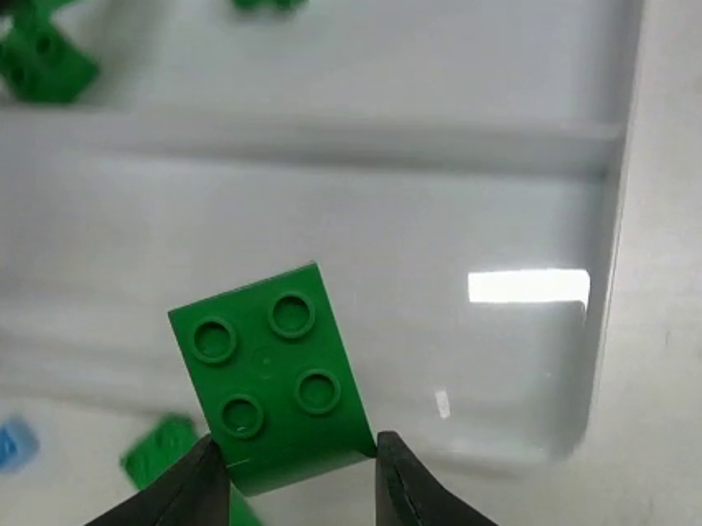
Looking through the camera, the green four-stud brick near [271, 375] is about 5.3 inches away.
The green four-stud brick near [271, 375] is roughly 1.2 inches across.
